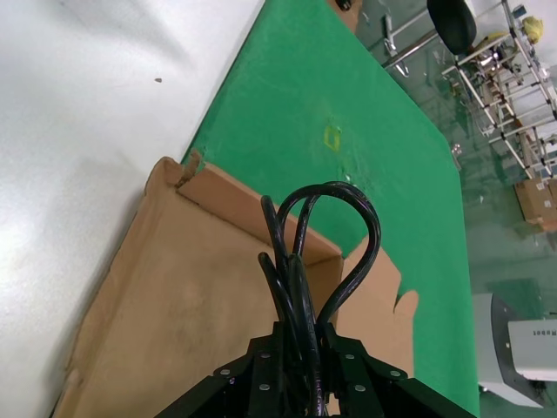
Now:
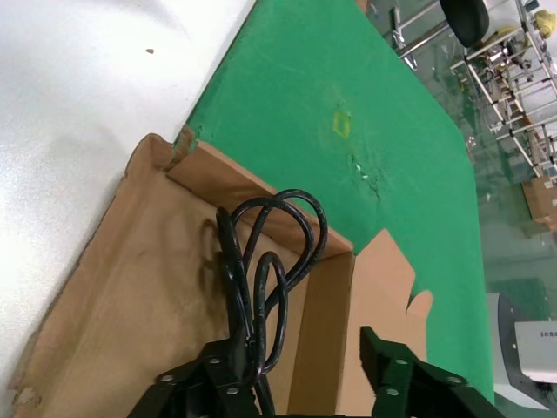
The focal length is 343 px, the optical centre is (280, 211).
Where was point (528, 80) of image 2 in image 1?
[519, 84]
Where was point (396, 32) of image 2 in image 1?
[387, 40]
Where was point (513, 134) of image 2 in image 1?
[505, 137]
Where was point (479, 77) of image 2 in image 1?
[471, 81]
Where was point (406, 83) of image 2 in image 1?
[393, 95]
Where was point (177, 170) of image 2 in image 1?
[186, 186]
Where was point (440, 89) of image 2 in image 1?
[433, 94]
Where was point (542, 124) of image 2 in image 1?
[533, 127]
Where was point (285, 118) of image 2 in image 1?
[279, 135]
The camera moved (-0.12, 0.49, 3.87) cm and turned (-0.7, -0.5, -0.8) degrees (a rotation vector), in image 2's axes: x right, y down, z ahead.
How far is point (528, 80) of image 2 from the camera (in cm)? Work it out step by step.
Match in image 1: (519, 84)
Lens distortion: small
With the camera's turn undone = (519, 84) rotated by (0.7, 0.5, 0.8) degrees = (526, 82)
Shift in x = 526 − 528 = -2 px, too small to triangulate
Depth by eye ≈ 382.2 cm
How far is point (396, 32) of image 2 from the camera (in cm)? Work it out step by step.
Match in image 1: (387, 40)
Lens distortion: small
With the camera's turn undone = (387, 40) rotated by (0.7, 0.5, 0.8) degrees = (393, 36)
Shift in y = 36 − 32 = 4 px, too small to triangulate
Depth by eye ≈ 289.4 cm
